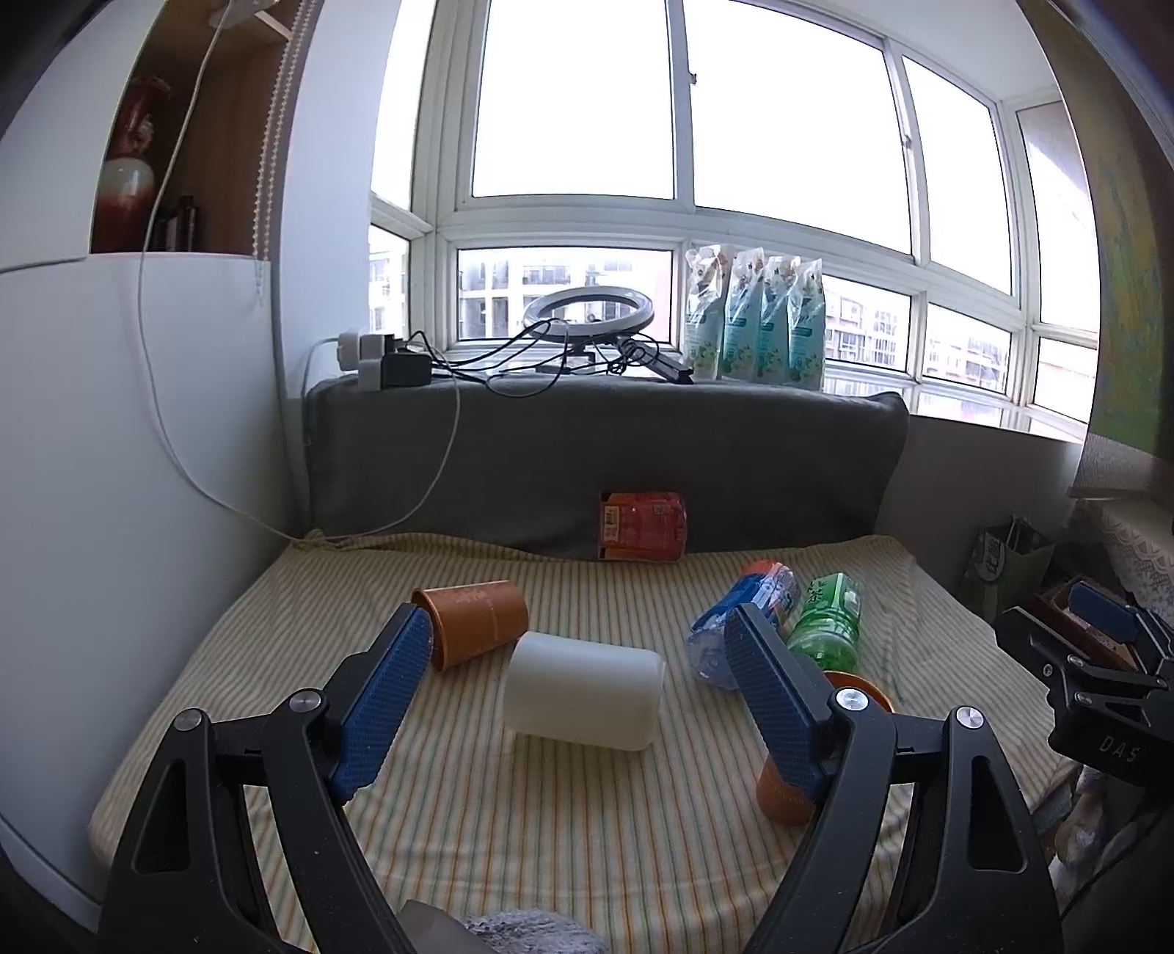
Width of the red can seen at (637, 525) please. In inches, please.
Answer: ~3.8 inches
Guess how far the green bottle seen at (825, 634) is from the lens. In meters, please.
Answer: ~0.286 meters
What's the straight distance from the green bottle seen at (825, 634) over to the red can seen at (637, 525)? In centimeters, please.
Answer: ~24.5 centimeters
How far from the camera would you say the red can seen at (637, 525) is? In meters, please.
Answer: ~0.490 meters
